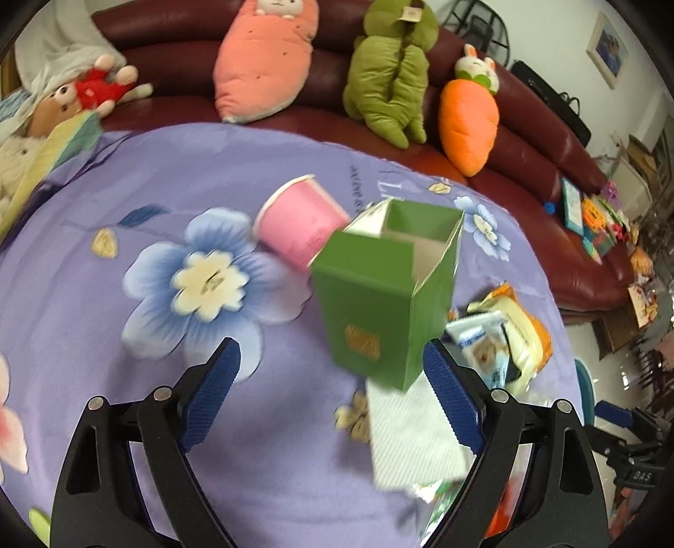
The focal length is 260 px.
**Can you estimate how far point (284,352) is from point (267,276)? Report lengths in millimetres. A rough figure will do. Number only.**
65

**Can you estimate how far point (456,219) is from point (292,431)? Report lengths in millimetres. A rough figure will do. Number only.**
176

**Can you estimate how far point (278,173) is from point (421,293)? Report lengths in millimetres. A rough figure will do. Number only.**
245

